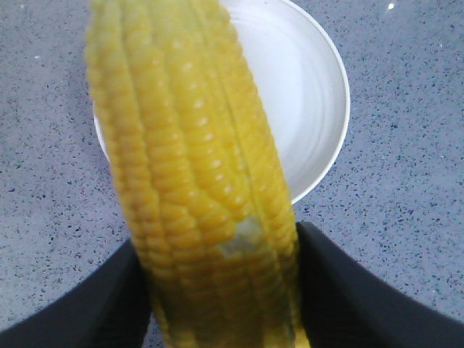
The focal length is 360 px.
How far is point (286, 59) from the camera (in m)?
0.299
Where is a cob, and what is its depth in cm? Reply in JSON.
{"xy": [200, 185], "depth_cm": 8.4}
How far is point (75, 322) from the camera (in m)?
0.069
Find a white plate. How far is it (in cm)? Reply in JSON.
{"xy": [295, 63], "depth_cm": 29.7}
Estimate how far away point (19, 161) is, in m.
0.294
